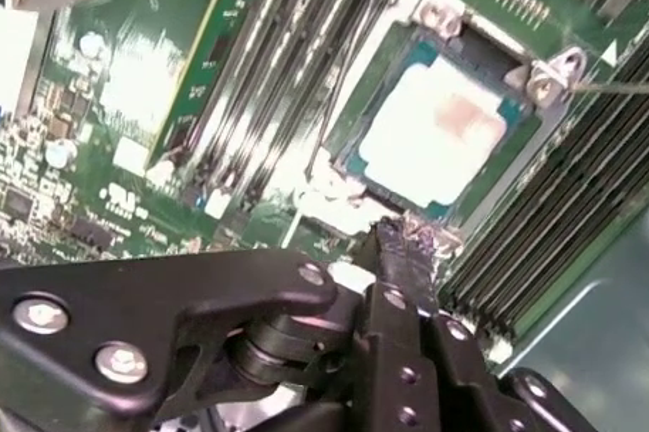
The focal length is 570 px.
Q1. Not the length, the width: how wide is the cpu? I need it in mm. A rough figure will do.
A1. 43

